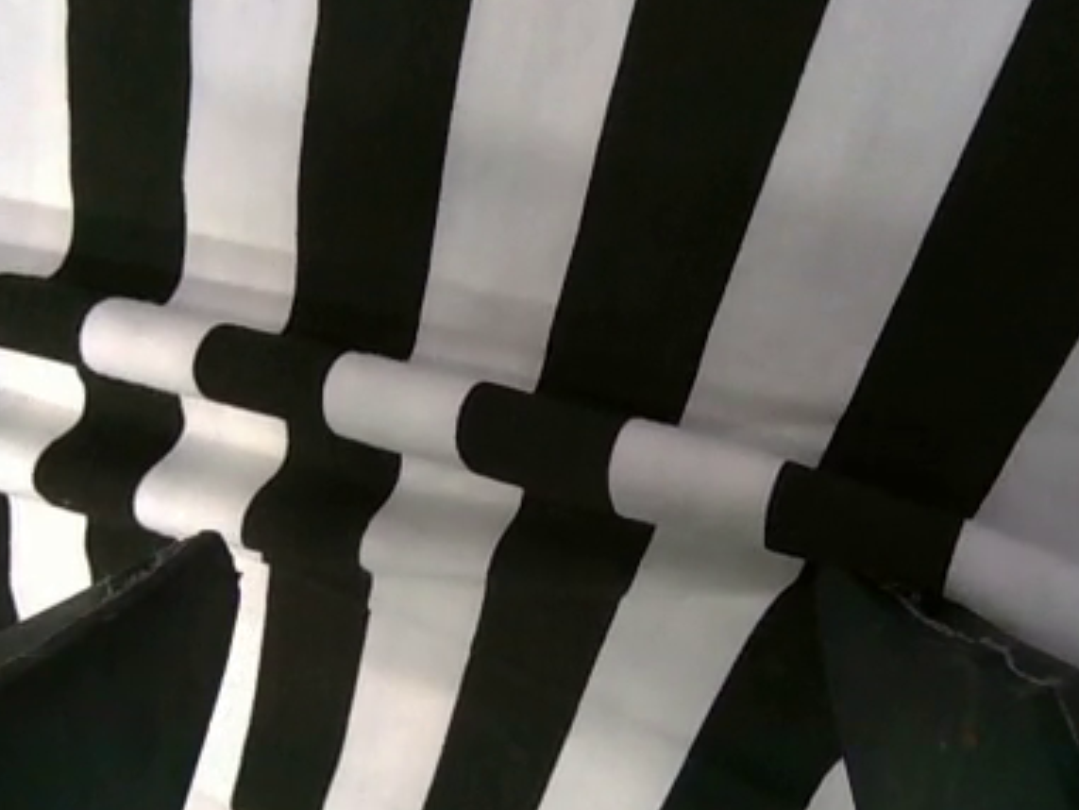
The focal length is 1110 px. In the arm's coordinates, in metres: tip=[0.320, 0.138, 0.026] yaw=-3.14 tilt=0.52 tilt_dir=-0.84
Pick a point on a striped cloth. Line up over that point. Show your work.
Striped cloth: at (562, 194)
Where the gripper would land: (553, 531)
Offset right in the picture ≈ 0.001 m
Offset up in the picture ≈ 0.048 m
Picture right, in the arm's axes = (cos(yaw), sin(yaw)) = (cos(-3.14), sin(-3.14)) = (-1.000, -0.002)
Picture up, in the arm's axes = (-sin(yaw), cos(yaw)) = (0.002, -1.000)
Move = offset right × picture right + offset up × picture up = 0.001 × (-1.000, -0.002) + 0.048 × (0.002, -1.000) = (-0.001, -0.048) m
Goal = tip + move = (0.320, 0.138) + (-0.001, -0.048) = (0.319, 0.090) m
Length of the move = √((-0.001)² + (-0.048)²) = 0.048 m
Lined up already (within 0.02 m)? 0.048 ≥ 0.02, so no
